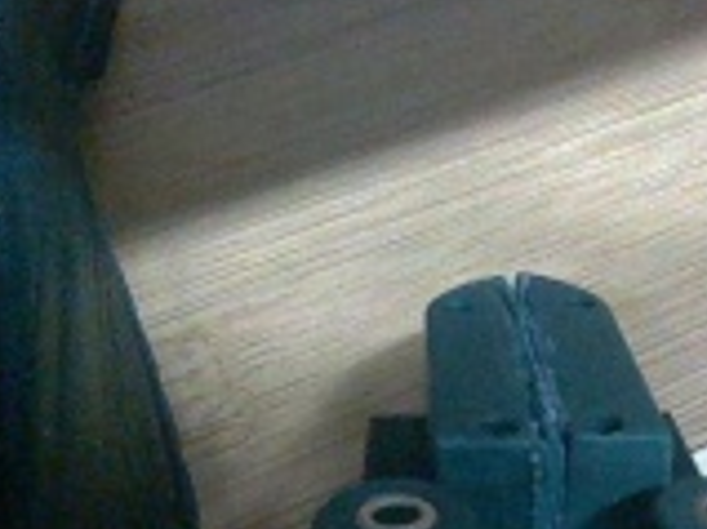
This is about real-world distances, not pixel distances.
[request] What's the distance between the point at (122,486) and the point at (500,202)? Roughly is fine.
[reply] 7 centimeters.
[request] depth check: the point at (500,202) vs the point at (68,348), which is farther
[reply] The point at (500,202).
[request] quick q: the point at (122,486) under 20 centimeters from the cam?
[reply] Yes.
[request] How far back from the lens is the point at (126,171)? Roughly is fine.
[reply] 14 centimeters.
[request] Based on this photo, what's the distance between the point at (277,166) and the point at (68,348)? Roughly is fine.
[reply] 5 centimeters.
